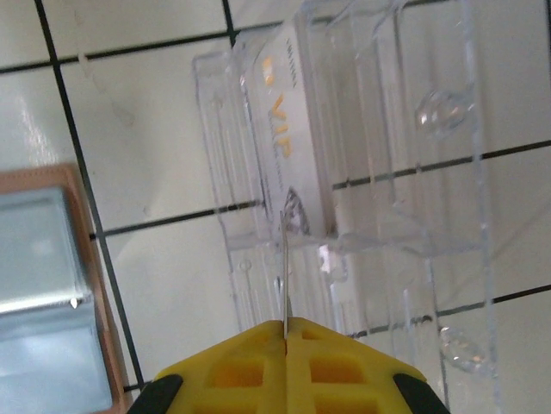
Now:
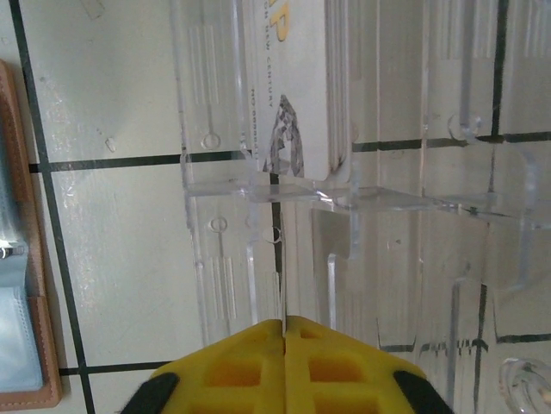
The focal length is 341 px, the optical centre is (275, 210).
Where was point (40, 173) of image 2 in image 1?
[97, 240]
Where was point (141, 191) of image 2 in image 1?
[173, 241]
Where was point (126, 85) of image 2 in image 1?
[154, 169]
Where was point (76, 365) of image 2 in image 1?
[136, 382]
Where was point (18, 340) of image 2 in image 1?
[93, 368]
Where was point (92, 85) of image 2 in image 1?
[130, 172]
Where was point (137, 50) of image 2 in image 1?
[160, 143]
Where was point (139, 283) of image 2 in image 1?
[179, 310]
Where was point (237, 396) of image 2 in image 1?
on the gripper
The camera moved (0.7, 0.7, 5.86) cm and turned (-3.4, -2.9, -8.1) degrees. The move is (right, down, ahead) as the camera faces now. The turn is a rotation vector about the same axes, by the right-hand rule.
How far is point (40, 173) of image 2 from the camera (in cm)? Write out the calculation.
Match in image 1: (97, 240)
Lens distortion: small
Corrected for the turn = (97, 240) rotated by (3.4, 2.9, 8.1) degrees = (118, 196)
Parallax in x = 118 - 40 = 78 px
Pixels from centre = 118 - 275 = -157 px
Depth = (focal length × move right - pixels from centre × move ahead) / parallax = (341 × 0.7 - (-157) × 5.86) / 78 = (238.7 - (-920.02)) / 78 = 1158.72 / 78 = 14.9 cm
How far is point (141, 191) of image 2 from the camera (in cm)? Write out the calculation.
Match in image 1: (173, 241)
Lens distortion: small
Corrected for the turn = (173, 241) rotated by (3.4, 2.9, 8.1) degrees = (190, 207)
Parallax in x = 190 - 141 = 49 px
Pixels from centre = 190 - 275 = -85 px
Depth = (focal length × move right - pixels from centre × move ahead) / parallax = (341 × 0.7 - (-85) × 5.86) / 49 = (238.7 - (-498.1)) / 49 = 736.8 / 49 = 15.0 cm
